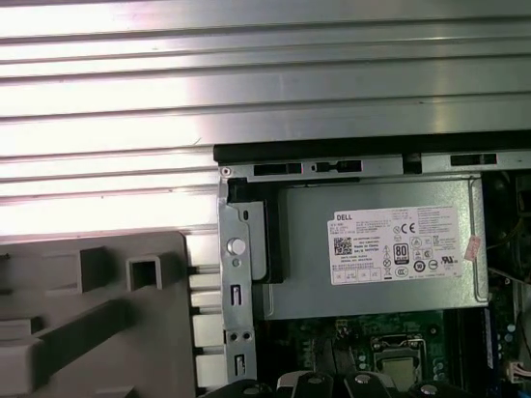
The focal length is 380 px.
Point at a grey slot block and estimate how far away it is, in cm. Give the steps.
Pixel: (91, 269)
Edge pixels: (74, 251), (79, 293)
Size in pixels = √((79 - 74)² + (293 - 251)²) = 42 px
True size ≈ 3.7 cm
Distance from the camera = focal length × true size / size in pixels = 380 × 3.7 / 42 = 33.5 cm
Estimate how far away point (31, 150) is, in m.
0.378
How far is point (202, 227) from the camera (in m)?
0.379
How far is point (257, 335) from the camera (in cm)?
21.3
